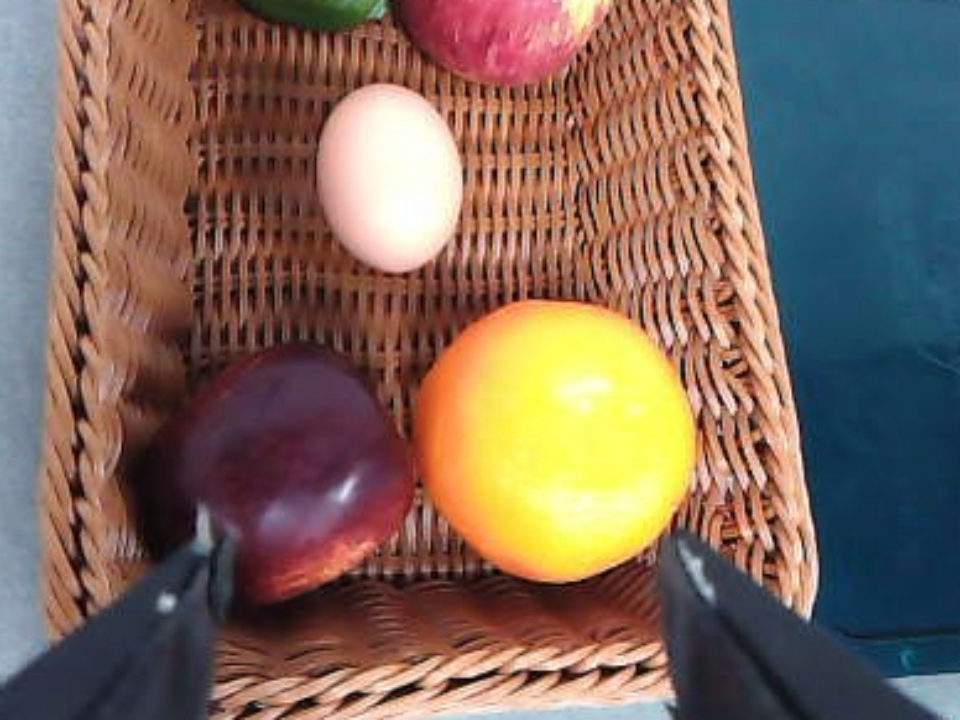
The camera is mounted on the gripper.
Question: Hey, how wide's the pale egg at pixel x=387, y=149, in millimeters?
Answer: 42mm

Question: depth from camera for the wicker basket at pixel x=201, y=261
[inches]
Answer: 13in

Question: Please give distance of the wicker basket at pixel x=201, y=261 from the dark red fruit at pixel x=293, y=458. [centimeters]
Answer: 10cm

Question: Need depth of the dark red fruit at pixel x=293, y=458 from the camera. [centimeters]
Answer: 27cm

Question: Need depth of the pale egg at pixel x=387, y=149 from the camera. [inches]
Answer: 13in

